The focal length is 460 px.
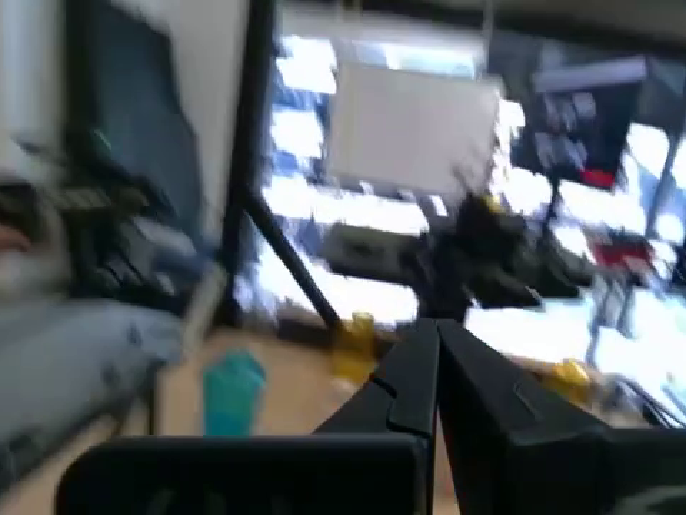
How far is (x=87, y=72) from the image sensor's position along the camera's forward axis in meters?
2.162

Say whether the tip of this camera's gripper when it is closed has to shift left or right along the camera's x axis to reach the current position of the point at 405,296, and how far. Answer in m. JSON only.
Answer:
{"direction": "right", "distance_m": 0.132}

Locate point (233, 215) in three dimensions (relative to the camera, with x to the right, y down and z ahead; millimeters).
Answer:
(-172, -68, 768)

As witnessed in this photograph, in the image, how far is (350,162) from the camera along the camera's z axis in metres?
2.639

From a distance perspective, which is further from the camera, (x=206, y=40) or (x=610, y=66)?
(x=206, y=40)

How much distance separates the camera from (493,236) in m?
0.606

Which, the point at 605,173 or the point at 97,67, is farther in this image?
the point at 97,67

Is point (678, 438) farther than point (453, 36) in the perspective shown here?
No

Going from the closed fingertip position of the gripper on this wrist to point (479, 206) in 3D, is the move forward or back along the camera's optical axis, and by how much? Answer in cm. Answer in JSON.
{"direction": "forward", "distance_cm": 52.2}

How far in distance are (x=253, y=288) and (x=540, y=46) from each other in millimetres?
2465

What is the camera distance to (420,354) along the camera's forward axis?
82mm

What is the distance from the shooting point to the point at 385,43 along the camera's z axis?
2.644 m

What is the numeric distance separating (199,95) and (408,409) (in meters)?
2.844

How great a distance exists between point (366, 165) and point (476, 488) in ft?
8.581

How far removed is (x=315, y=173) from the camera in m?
2.769

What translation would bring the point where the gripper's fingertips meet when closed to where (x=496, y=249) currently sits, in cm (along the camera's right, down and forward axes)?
(18.2, -2.9, 49.1)

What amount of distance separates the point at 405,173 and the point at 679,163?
1521 millimetres

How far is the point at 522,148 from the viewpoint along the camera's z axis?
1650mm

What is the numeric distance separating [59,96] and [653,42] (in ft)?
9.838

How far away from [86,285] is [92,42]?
5.848 feet

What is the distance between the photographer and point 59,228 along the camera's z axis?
69.4 centimetres

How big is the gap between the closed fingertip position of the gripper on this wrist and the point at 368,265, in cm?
104.9

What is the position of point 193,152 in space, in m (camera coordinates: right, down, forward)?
(-0.808, -0.576, 2.643)

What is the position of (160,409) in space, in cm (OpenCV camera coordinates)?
(-21.2, 17.9, 57.0)

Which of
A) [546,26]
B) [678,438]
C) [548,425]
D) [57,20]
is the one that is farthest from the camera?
[546,26]

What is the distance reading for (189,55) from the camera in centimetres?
259.2

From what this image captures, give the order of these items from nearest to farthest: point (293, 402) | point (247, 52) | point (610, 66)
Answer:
1. point (293, 402)
2. point (247, 52)
3. point (610, 66)
